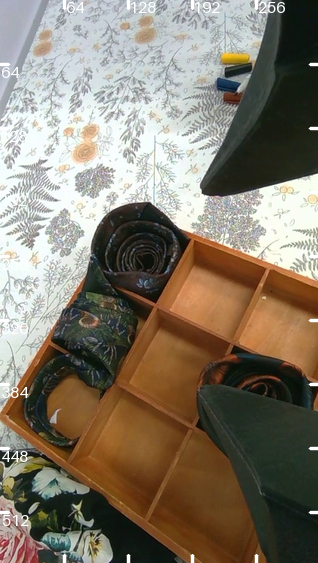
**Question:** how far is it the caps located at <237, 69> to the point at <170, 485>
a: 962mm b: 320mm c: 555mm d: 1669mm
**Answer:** c

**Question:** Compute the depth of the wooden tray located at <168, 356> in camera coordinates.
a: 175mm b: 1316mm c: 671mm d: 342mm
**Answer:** d

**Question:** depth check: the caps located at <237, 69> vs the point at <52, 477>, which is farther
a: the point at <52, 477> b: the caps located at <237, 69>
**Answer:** b

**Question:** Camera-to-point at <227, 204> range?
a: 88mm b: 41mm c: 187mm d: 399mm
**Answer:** d

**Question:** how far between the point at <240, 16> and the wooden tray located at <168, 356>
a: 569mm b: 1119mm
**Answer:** a

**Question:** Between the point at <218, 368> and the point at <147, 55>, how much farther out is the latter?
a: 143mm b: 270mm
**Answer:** b

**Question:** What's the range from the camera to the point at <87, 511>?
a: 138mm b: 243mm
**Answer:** b

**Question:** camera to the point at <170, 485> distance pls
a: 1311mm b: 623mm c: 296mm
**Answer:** c

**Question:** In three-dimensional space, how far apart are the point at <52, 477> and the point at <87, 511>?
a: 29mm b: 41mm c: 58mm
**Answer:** b

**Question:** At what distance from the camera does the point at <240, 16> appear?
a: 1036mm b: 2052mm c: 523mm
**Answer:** c

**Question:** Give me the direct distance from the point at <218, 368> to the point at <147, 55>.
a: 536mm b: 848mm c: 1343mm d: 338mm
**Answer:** a

